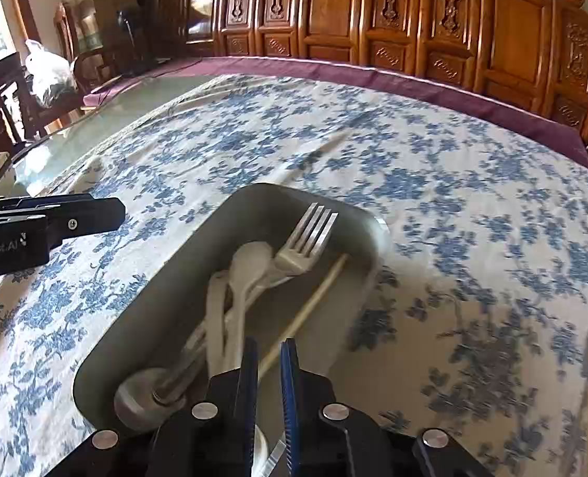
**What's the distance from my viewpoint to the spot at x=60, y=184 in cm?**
40.0 centimeters.

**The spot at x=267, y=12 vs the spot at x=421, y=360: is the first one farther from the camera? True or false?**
True.

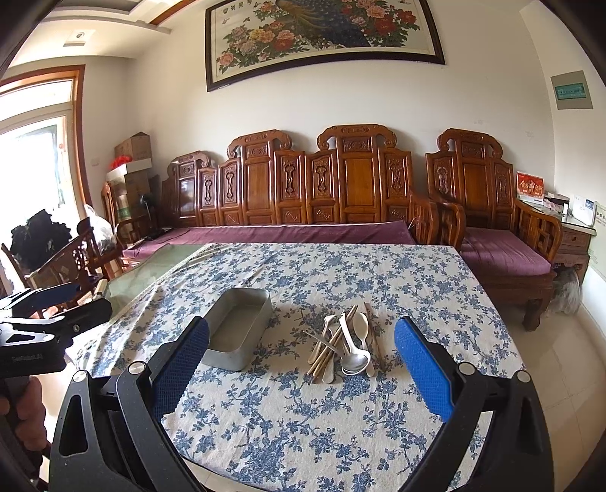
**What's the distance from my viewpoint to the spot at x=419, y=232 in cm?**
106.8 centimeters.

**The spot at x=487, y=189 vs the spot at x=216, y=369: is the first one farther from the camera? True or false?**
True.

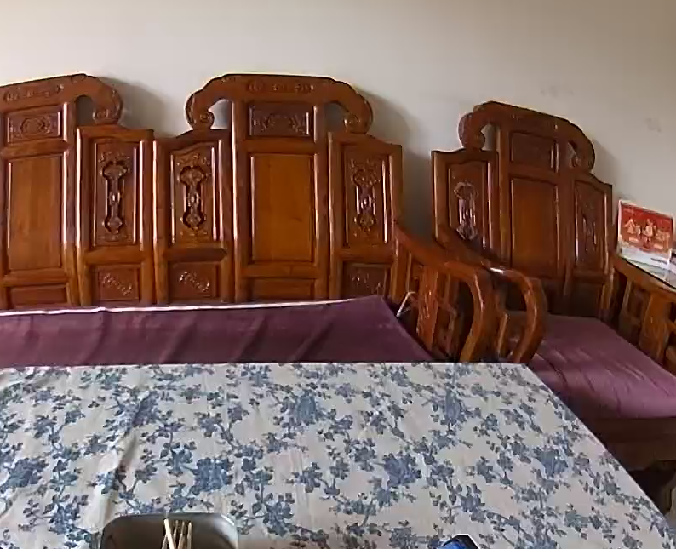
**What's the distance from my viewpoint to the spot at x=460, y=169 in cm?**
157.5 centimeters.

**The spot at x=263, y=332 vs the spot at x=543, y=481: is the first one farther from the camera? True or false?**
True.

